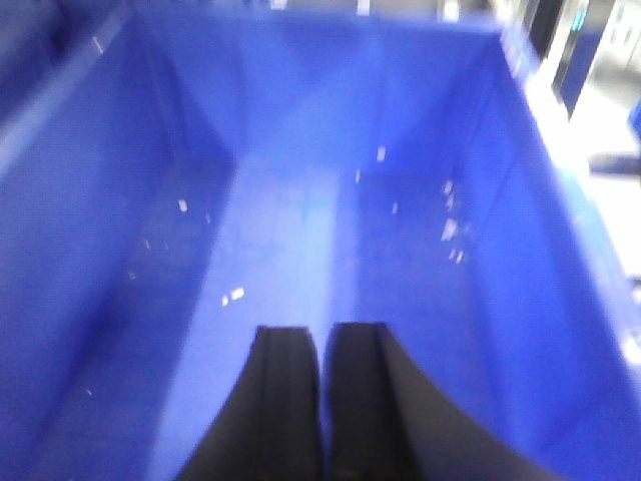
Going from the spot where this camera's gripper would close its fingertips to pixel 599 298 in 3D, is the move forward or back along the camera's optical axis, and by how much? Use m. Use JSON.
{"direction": "forward", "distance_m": 0.125}

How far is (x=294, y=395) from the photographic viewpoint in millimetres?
90

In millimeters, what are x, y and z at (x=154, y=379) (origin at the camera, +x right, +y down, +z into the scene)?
(-125, 117, 375)

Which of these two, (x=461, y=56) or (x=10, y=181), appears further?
(x=461, y=56)

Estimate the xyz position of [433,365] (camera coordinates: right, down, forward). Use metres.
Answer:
(0.088, 0.110, 0.389)

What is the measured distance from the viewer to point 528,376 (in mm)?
318

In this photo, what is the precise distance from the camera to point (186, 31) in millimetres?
459

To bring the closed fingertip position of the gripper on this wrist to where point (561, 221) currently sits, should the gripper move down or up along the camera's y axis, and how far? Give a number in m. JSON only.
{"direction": "up", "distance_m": 0.031}

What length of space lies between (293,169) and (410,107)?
0.466 ft

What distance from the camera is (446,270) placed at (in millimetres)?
458

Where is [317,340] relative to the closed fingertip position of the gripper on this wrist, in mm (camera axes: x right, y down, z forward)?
(-2, 65, 284)

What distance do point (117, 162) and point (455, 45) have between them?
1.036 ft

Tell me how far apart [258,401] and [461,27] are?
430mm

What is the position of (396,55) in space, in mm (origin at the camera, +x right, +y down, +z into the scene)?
(70, -156, 460)

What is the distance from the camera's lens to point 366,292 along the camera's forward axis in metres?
0.439

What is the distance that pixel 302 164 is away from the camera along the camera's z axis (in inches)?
21.74

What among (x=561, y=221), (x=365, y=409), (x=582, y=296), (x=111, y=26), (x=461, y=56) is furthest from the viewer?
(x=461, y=56)

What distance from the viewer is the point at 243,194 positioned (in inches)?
20.50

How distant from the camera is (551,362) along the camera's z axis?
0.290 metres

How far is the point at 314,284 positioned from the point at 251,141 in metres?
0.185

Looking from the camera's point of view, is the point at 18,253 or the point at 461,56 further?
the point at 461,56

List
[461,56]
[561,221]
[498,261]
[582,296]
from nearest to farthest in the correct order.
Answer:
1. [582,296]
2. [561,221]
3. [498,261]
4. [461,56]

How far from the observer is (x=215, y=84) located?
0.493m

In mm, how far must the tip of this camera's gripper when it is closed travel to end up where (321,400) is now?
30

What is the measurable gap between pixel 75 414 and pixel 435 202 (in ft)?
1.221

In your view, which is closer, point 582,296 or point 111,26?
point 582,296

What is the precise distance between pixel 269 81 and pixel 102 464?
0.350m
